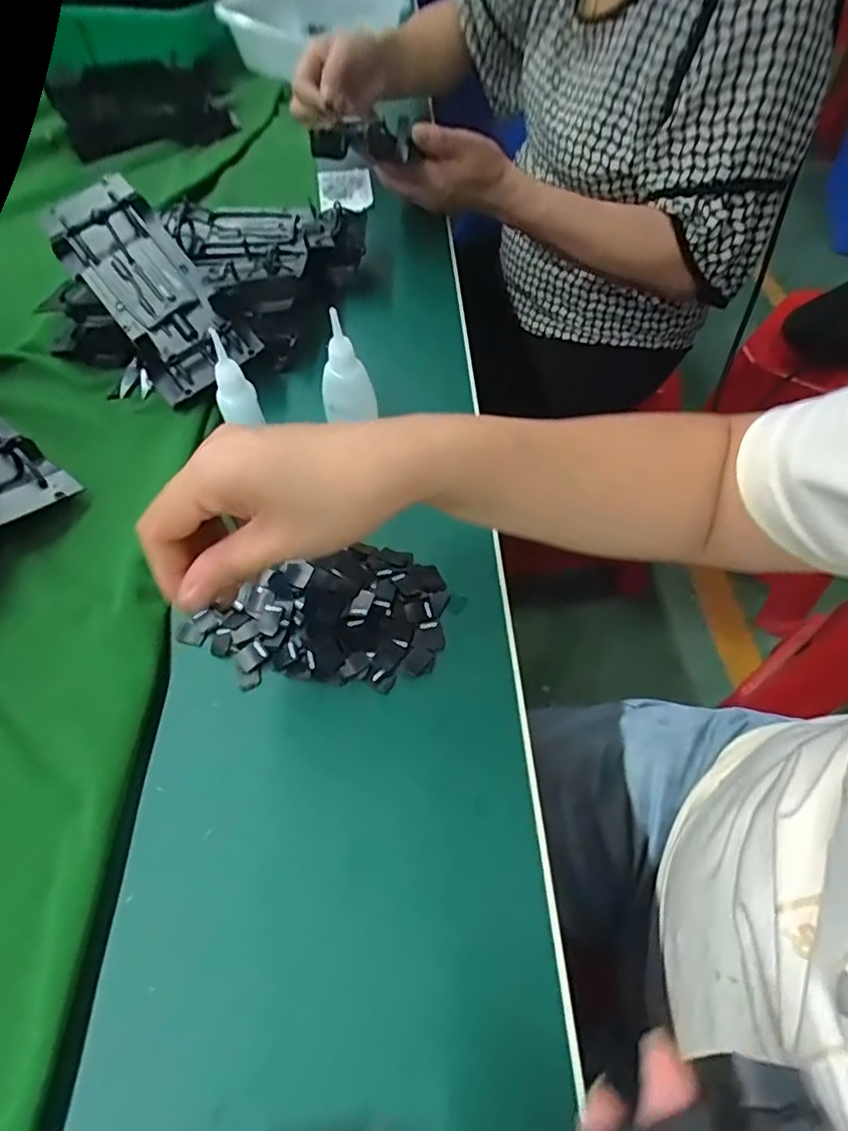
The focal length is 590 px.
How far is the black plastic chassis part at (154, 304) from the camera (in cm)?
42.0
